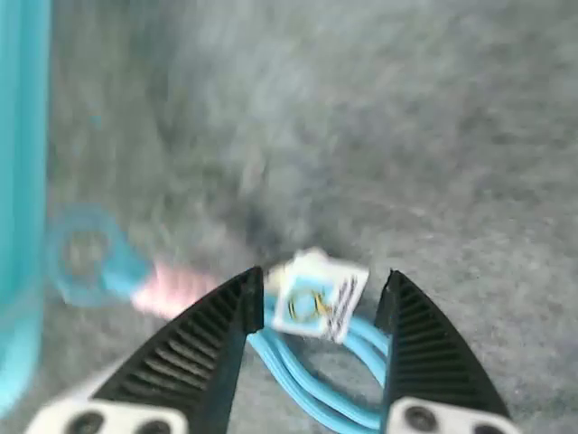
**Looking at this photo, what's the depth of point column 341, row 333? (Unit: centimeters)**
Looks like 15.8 centimeters.

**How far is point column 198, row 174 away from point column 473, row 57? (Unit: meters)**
Roughly 0.101 meters.

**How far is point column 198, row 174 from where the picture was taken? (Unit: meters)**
Maybe 0.149 meters.

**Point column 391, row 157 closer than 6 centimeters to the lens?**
No.

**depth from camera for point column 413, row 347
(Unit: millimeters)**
Roughly 95 millimeters.

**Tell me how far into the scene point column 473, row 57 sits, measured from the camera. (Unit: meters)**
Somewhere near 0.132 meters.

